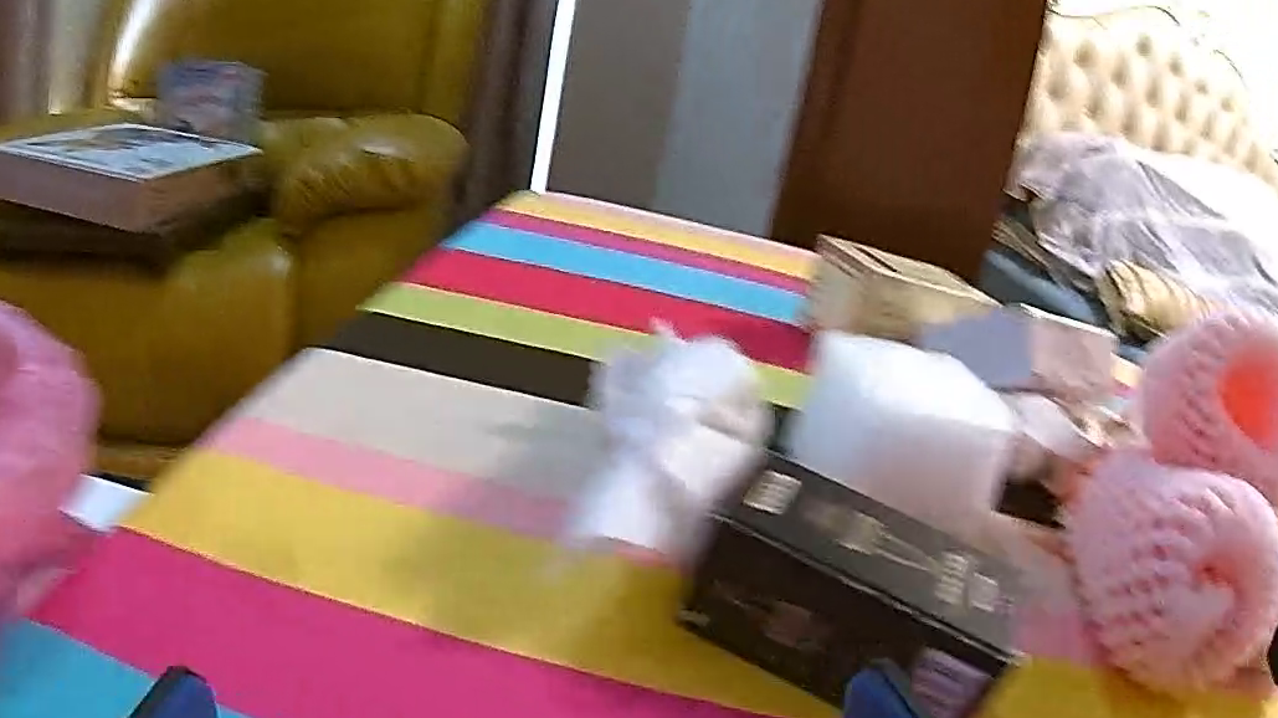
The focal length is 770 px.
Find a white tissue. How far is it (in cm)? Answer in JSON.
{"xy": [682, 408], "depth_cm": 20.4}
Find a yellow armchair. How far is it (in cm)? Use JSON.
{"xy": [364, 31], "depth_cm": 128.8}
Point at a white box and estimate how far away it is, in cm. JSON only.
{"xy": [131, 178], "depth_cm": 81.9}
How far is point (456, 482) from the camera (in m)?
0.243
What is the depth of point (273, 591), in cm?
19.1
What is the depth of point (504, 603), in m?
0.200
